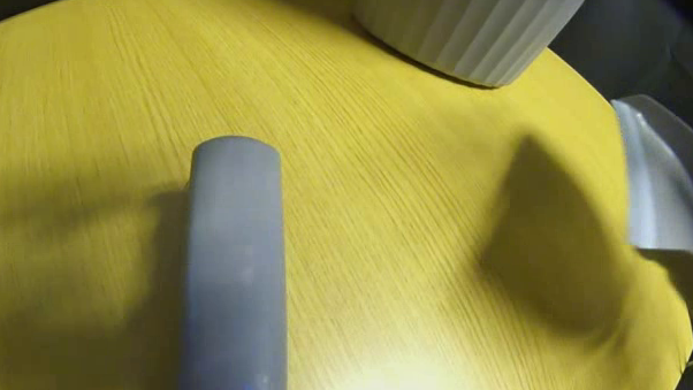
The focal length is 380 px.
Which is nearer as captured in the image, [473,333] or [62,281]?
[62,281]

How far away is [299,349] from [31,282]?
13.0cm

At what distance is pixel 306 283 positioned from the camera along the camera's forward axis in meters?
0.161

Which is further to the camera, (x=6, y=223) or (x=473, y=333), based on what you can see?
(x=473, y=333)

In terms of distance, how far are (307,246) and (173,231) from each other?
6.3 centimetres

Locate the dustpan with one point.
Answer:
[683,215]

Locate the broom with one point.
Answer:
(234,319)

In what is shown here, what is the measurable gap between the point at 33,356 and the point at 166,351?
6.3cm

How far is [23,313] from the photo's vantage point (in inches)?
4.21

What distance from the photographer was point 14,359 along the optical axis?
94 millimetres

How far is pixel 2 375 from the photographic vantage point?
0.286ft

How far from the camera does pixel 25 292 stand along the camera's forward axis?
112 mm

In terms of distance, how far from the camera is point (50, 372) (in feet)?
0.322

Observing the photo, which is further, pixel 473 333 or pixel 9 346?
pixel 473 333

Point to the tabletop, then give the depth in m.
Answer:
(15,238), 0.123 m

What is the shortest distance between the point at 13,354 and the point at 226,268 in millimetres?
113

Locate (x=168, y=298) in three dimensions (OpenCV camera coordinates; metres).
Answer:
(-0.074, 0.048, 0.135)

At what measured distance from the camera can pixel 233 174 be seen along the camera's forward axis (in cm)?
13.9

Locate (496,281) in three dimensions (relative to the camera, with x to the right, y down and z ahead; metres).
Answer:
(0.091, 0.050, 0.201)

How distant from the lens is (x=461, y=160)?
0.799 ft
